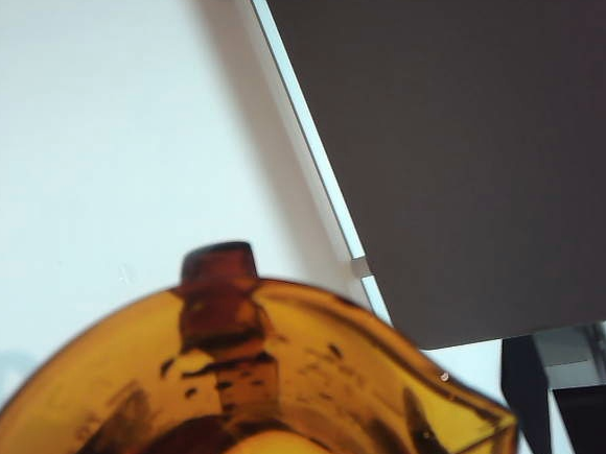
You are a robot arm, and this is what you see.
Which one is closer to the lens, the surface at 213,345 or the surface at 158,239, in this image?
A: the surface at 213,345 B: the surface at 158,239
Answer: A
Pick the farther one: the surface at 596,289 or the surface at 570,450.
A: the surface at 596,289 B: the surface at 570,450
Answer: B
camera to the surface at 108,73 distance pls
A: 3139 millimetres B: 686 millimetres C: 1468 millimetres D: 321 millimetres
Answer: D
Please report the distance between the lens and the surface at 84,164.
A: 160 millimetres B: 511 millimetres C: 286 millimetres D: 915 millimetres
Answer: C
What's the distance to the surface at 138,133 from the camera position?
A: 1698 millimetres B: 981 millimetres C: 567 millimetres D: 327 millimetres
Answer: D
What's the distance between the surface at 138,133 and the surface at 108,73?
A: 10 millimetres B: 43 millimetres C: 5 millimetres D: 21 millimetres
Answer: B
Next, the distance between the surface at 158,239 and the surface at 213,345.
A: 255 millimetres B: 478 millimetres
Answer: A
